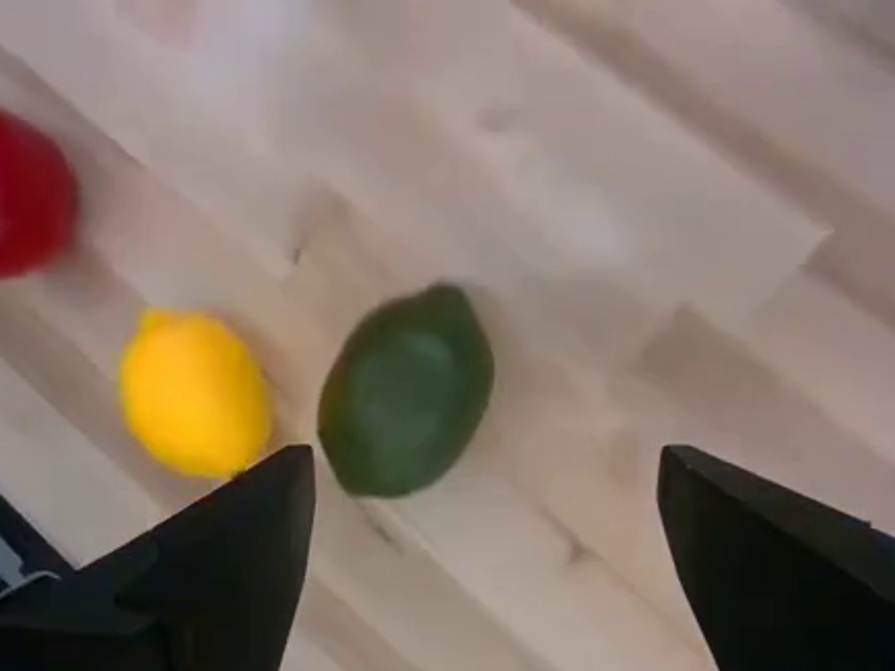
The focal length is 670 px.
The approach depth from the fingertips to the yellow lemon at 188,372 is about 125 mm.
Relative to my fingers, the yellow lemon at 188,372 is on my left.
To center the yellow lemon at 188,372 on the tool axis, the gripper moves 100 mm left and 29 mm down.
